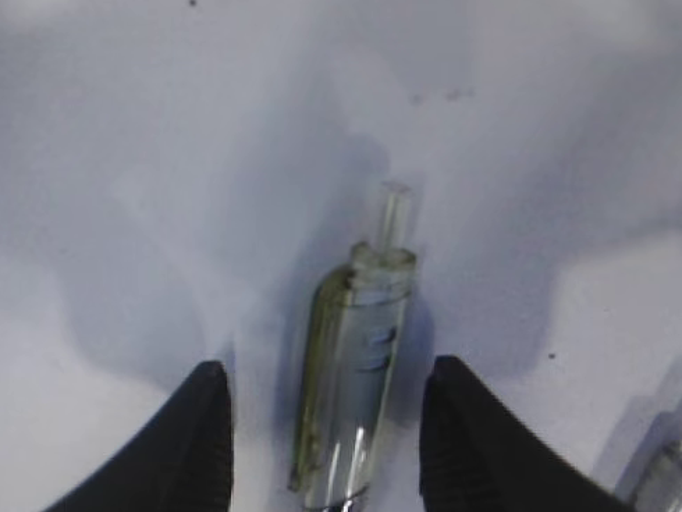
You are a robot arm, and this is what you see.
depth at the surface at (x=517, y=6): 10.5 cm
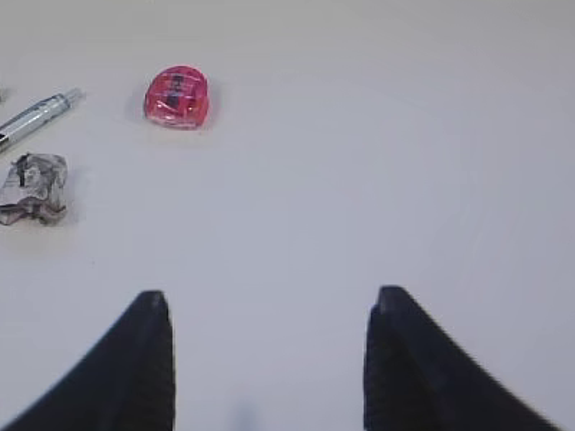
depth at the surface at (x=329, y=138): 42.7 cm
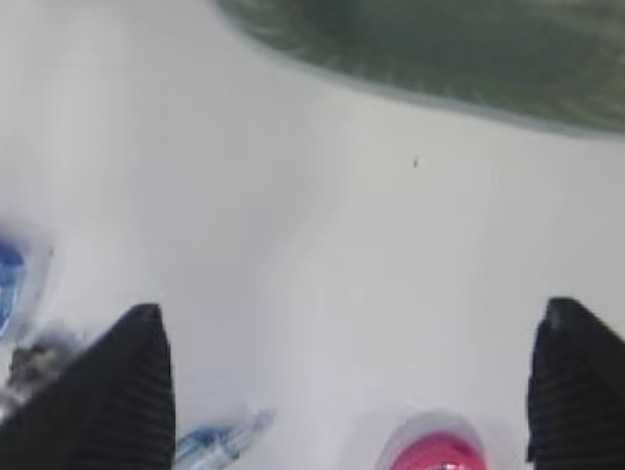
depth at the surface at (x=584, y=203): 28.1 cm
